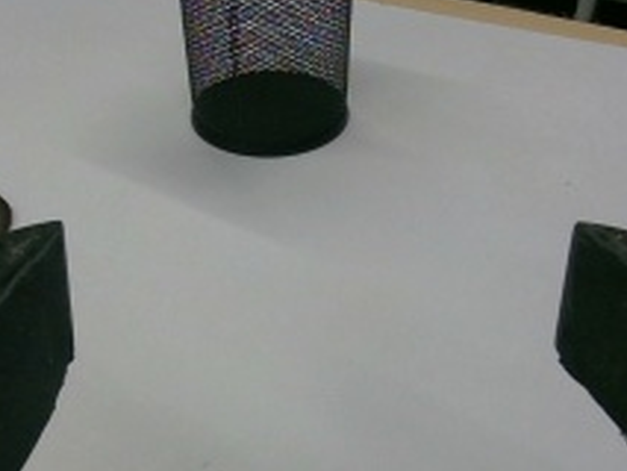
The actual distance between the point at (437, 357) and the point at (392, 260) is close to 49 mm.
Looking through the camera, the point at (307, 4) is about 268 mm away.
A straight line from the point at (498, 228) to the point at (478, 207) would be 15 mm long.
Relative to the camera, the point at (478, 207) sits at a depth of 286 mm.
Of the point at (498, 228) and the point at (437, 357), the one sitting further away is the point at (498, 228).
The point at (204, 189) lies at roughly 290 mm from the camera.
